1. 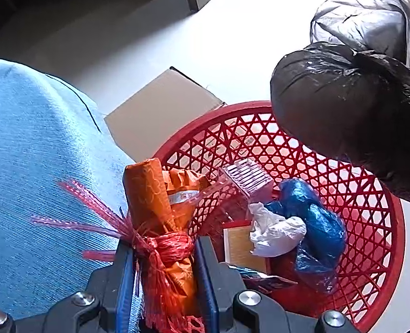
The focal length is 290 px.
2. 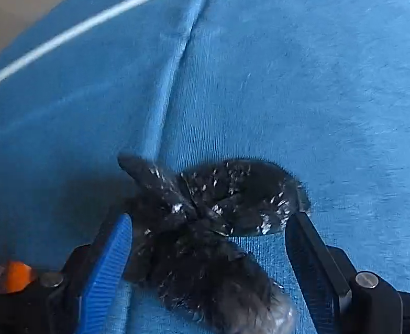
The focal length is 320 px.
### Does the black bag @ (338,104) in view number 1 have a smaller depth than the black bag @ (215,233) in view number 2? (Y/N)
Y

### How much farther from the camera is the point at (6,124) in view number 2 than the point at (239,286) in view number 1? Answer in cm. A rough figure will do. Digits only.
20

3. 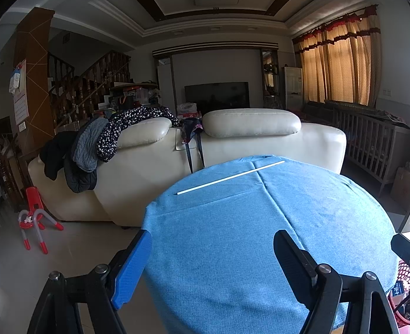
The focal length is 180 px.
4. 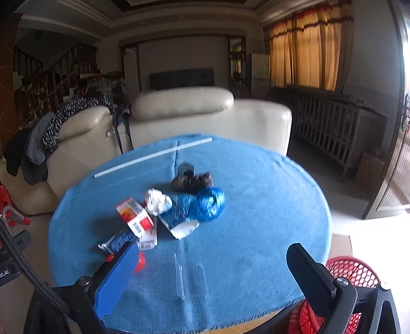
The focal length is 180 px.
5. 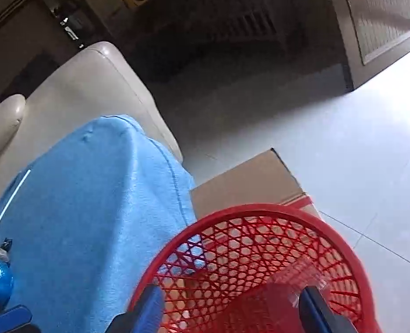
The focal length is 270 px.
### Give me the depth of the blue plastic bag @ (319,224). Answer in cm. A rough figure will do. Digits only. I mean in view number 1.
27

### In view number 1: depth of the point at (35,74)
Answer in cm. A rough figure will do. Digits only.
28

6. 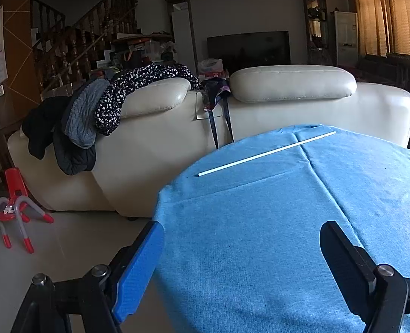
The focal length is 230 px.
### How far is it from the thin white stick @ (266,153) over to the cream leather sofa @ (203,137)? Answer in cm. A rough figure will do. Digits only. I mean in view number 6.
32

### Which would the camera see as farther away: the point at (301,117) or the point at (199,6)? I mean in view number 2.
point at (199,6)

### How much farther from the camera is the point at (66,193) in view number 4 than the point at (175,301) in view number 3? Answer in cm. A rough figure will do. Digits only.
24

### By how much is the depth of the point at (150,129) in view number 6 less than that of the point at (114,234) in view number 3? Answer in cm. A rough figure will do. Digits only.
31

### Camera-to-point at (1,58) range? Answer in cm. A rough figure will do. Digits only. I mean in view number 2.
38

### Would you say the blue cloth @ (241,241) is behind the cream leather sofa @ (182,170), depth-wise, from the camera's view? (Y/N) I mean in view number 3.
N

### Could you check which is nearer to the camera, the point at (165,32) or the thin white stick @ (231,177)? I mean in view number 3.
thin white stick @ (231,177)

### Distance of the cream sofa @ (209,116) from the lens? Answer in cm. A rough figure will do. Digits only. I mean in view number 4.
89

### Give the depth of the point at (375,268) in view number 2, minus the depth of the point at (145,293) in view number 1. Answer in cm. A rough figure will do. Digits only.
4

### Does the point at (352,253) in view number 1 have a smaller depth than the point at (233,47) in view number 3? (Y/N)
Y

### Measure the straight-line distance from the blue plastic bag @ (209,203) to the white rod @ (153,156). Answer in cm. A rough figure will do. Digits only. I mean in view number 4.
46

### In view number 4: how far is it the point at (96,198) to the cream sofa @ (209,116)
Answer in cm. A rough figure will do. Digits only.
65

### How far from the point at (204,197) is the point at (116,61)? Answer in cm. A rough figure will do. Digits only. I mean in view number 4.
515

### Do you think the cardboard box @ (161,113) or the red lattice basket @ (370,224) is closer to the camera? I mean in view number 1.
red lattice basket

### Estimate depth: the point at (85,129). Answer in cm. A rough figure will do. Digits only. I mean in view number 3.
91

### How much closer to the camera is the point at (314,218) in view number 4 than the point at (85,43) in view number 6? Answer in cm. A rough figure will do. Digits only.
226

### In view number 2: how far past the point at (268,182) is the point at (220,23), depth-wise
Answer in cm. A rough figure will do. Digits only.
11

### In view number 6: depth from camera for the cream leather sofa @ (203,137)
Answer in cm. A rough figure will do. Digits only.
96

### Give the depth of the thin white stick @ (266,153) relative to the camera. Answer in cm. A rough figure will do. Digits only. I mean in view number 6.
74

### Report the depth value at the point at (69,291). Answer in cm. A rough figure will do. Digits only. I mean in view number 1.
16

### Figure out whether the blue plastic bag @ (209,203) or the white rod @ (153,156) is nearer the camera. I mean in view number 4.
blue plastic bag

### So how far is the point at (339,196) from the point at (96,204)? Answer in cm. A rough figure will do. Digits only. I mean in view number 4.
182

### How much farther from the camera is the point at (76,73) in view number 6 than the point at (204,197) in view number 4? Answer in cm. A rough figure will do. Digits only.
214

